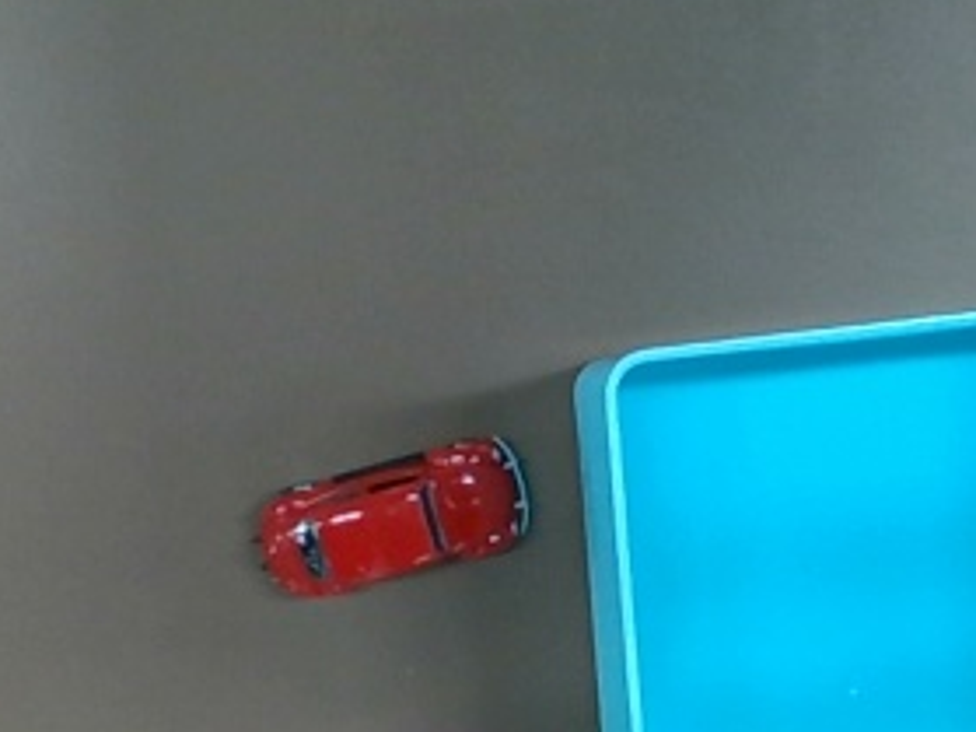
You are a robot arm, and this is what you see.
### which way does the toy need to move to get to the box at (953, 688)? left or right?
right

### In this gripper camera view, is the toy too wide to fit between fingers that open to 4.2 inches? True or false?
false

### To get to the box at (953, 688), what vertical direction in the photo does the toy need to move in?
down

